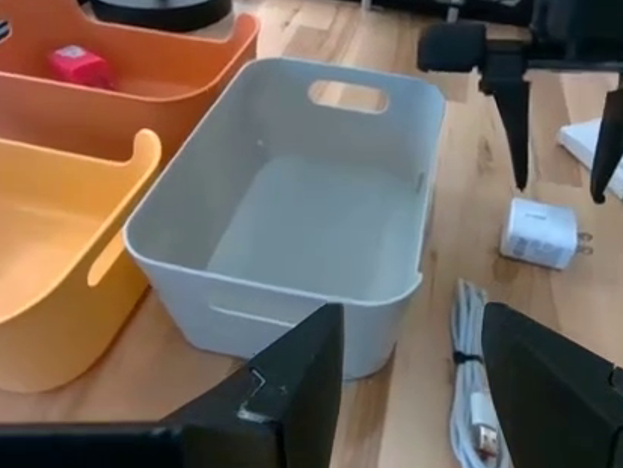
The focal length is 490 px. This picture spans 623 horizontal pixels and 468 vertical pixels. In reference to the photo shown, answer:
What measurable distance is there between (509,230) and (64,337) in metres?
0.26

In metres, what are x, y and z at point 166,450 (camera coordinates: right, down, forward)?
(-0.010, 0.016, 0.037)

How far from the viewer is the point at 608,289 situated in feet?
1.00

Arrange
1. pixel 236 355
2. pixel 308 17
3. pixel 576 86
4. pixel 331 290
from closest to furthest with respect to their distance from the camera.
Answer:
pixel 236 355, pixel 331 290, pixel 576 86, pixel 308 17

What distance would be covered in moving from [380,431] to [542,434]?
18.8 centimetres

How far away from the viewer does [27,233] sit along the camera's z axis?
1.128 feet

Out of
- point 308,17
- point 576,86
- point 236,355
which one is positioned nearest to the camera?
point 236,355

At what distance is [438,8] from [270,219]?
1.336ft

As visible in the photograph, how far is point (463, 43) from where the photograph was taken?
274 millimetres

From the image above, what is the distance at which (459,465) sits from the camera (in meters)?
0.23

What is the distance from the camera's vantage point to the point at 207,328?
0.26 meters

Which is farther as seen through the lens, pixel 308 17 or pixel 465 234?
pixel 308 17

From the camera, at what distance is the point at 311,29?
1.889ft

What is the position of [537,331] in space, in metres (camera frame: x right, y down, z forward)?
(0.041, 0.017, 0.083)

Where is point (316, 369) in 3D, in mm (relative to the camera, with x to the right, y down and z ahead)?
(1, 21, 77)

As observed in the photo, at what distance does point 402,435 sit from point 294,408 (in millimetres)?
199

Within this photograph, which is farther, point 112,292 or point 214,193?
point 214,193

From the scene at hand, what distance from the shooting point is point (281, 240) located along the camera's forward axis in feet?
1.11

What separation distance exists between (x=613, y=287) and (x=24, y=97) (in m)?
0.41

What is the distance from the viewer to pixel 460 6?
1.923 feet

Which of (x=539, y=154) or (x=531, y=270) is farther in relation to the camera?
(x=539, y=154)

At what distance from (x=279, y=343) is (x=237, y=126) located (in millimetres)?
278

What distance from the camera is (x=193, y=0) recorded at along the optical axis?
1.836 feet
